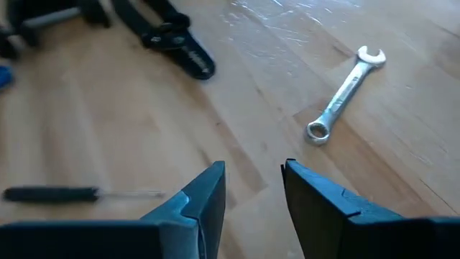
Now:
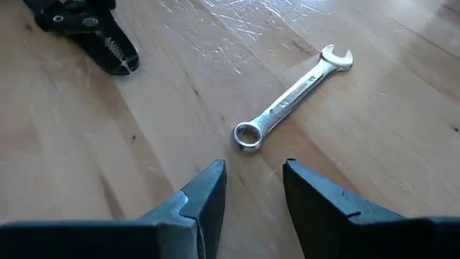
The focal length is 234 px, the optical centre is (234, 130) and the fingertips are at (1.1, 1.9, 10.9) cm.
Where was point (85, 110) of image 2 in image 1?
[182, 104]
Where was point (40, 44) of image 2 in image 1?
[144, 58]
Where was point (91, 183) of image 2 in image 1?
[193, 154]
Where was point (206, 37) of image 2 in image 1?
[263, 46]
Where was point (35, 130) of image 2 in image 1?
[151, 118]
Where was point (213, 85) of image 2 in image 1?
[271, 85]
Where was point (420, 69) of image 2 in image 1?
[447, 64]
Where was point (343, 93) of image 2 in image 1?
[378, 88]
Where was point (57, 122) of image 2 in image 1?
[164, 112]
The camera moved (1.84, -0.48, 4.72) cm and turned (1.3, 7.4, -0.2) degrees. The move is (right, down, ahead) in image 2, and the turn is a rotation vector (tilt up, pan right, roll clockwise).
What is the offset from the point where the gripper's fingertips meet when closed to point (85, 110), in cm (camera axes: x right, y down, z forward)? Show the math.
Same point in image 1: (182, 104)
Lens distortion: small
Without the rotation = (182, 104) rotated by (-1.3, -7.4, 0.2) degrees = (149, 108)
Shift in x = 149 - 85 = 64 px
Pixels from centre = 149 - 234 = -85 px
Depth = (focal length · move right - pixels from centre · move ahead) / shift = (234 · 1.84 - (-85) · 4.72) / 64 = (430.56 - (-401.2)) / 64 = 831.76 / 64 = 13.0 cm
Right of the camera = (x - centre x) · depth / focal length = (85 - 234) · 13.0 / 234 = -8.3 cm
Down from the camera = (y - centre y) · depth / focal length = (110 - 130) · 13.0 / 234 = -1.1 cm
Offset = (right, down, depth) - fingertips = (-8.3, -1.1, 13.0) - (1.1, 1.9, 10.9) = (-9.4, -3.0, 2.1) cm
Between the fingers? no
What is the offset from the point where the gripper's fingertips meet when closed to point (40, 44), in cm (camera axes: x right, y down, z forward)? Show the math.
Same point in image 1: (144, 58)
Lens distortion: small
Without the rotation = (144, 58) rotated by (-1.3, -7.4, 0.2) degrees = (108, 59)
Shift in x = 108 - 40 = 68 px
Pixels from centre = 108 - 234 = -126 px
Depth = (focal length · move right - pixels from centre · move ahead) / shift = (234 · 1.84 - (-126) · 4.72) / 68 = (430.56 - (-594.72)) / 68 = 1025.28 / 68 = 15.1 cm
Right of the camera ≈ -12.7 cm
Down from the camera ≈ -5.6 cm
Offset = (right, down, depth) - fingertips = (-12.7, -5.6, 15.1) - (1.1, 1.9, 10.9) = (-13.8, -7.5, 4.2) cm
Between the fingers? no
